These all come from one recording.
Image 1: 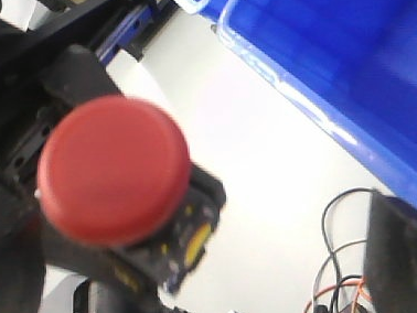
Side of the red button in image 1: left.
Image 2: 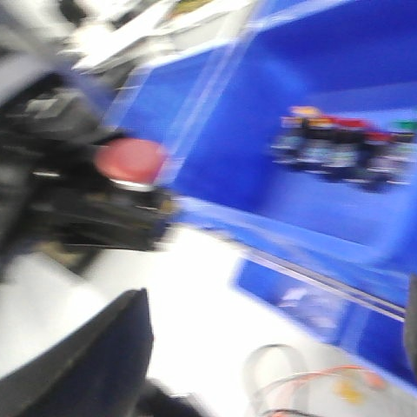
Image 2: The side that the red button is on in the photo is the left.
